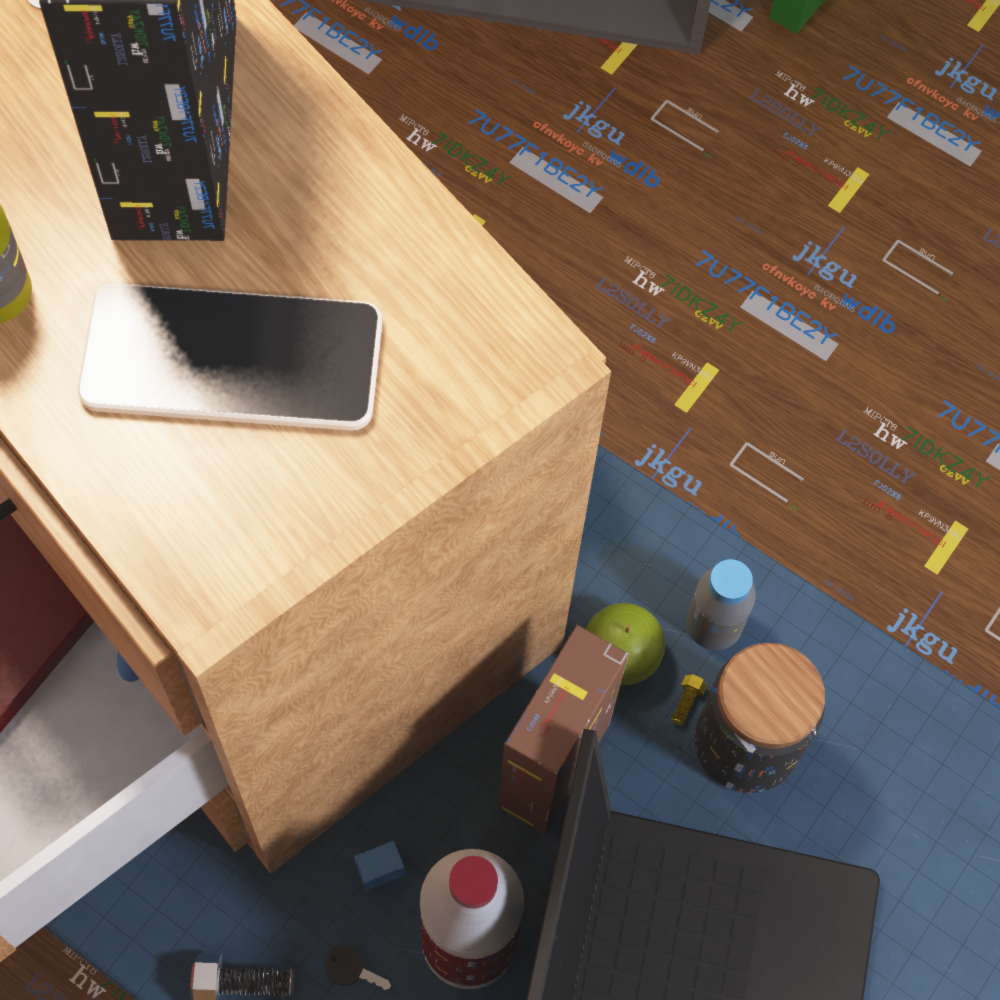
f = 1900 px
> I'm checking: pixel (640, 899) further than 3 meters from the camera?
no
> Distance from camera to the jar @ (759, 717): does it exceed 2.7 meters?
no
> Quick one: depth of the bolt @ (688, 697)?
1.41 meters
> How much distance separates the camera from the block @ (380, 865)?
1.34 meters
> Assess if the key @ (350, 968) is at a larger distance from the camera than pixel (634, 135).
no
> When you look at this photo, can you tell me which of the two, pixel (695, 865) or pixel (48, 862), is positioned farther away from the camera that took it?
pixel (695, 865)
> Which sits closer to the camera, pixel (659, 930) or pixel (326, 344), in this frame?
pixel (326, 344)
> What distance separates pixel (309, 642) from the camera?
1.03 meters
